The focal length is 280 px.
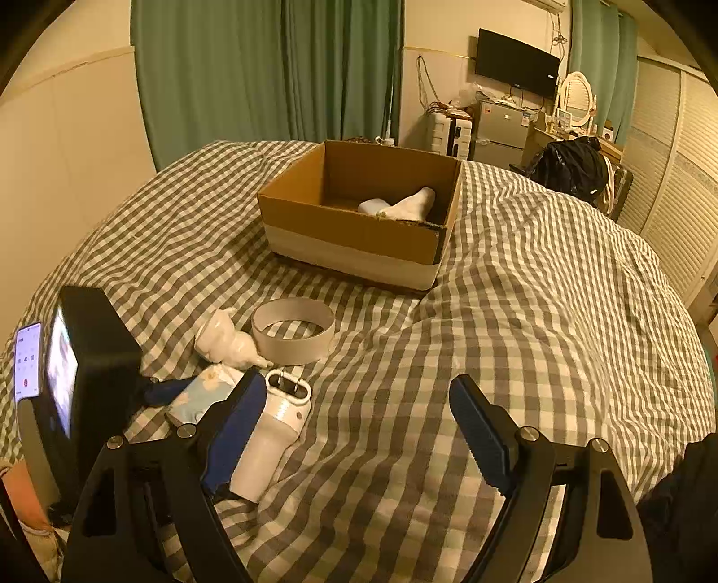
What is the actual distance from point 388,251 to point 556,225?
305mm

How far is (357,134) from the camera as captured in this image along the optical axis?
2.060 m

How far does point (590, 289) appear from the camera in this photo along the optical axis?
0.296 m

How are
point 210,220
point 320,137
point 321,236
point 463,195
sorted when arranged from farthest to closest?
point 320,137
point 463,195
point 210,220
point 321,236

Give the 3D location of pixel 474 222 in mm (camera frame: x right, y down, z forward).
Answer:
(172, -117, 372)

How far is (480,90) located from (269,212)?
208.3cm

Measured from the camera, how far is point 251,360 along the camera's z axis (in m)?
0.227

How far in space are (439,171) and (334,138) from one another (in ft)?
6.864

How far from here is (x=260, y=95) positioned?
4.321 feet

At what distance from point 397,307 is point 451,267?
0.296ft

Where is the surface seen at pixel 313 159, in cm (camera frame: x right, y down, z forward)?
(-6.6, -21.0, 37.0)

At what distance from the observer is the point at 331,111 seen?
6.162ft

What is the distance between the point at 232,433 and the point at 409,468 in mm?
91

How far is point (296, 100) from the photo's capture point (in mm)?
1729

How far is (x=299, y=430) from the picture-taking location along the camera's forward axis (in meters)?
0.174

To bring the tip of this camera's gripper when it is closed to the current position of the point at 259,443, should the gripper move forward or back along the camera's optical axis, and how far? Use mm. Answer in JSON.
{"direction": "forward", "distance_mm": 28}

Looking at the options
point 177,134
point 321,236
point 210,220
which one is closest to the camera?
point 321,236

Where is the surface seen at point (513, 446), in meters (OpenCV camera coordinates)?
(0.045, 0.042, 0.063)

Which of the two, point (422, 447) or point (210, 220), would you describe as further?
point (210, 220)

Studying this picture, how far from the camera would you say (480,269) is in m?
0.270

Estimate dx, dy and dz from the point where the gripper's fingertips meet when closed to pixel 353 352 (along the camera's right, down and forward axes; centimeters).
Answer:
(-0.5, 0.9, 11.6)

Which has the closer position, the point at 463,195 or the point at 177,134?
the point at 463,195

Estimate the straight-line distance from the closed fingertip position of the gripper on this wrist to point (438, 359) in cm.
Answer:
7.0

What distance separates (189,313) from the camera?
233 mm

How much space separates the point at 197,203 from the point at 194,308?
0.680 feet

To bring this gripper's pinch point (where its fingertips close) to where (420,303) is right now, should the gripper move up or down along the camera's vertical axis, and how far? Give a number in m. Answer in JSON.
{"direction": "up", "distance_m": 0.035}

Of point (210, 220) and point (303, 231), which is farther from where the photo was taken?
point (210, 220)
